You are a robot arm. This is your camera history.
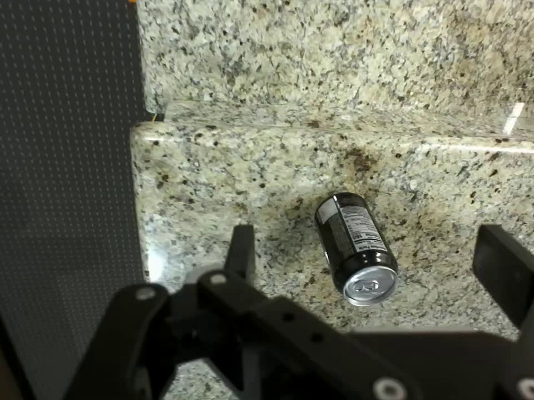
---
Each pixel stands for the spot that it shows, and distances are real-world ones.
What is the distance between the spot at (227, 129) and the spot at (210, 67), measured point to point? My estimate is 108mm.
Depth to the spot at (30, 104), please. The camera is 1302mm from the spot at (30, 104).
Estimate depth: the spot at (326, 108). It's about 526mm away.
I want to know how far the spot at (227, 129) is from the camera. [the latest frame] Close to 419mm.
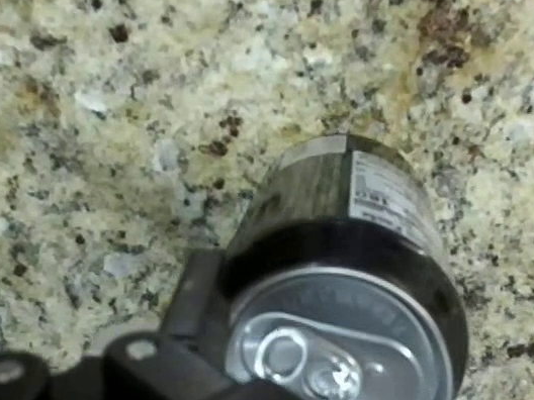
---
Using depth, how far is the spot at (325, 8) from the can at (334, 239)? Estimated: 124mm.
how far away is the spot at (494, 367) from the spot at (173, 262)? They're about 144mm apart.
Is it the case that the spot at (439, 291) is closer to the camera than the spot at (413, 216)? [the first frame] no
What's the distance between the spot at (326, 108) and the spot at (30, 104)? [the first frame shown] Straight line: 1130mm.
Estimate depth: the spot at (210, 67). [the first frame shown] 481mm.
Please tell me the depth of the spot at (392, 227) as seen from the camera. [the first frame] Around 513mm.
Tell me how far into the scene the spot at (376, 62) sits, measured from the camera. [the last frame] Somewhere near 266mm.
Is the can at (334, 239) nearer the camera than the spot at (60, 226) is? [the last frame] yes
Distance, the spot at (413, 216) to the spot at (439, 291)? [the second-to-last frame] Best guess: 170mm.
